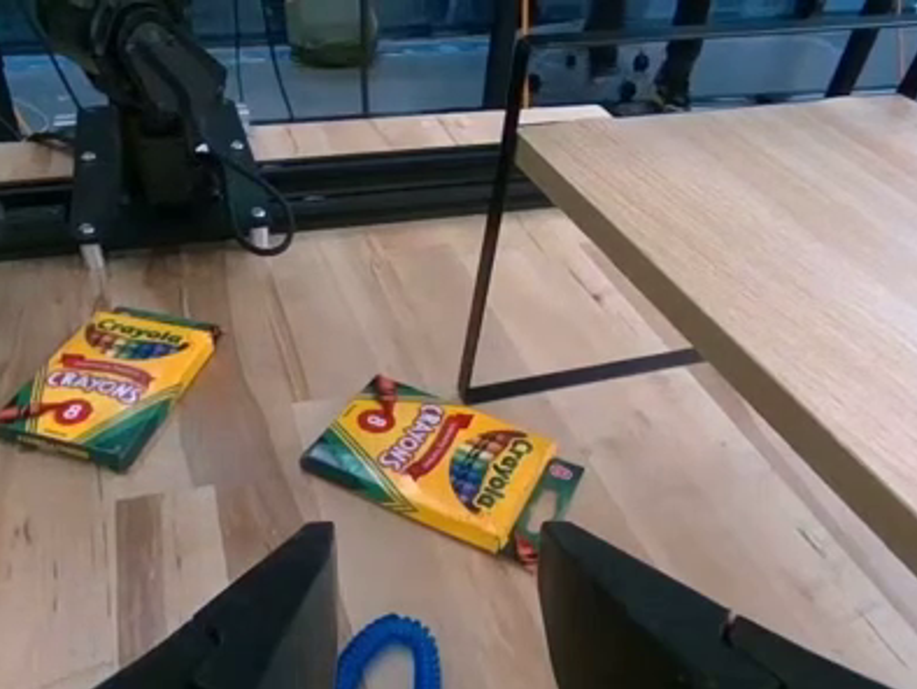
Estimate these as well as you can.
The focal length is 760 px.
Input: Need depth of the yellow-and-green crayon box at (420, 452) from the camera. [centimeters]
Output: 35.1 cm
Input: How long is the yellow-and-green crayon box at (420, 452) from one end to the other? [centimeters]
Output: 11.4 cm
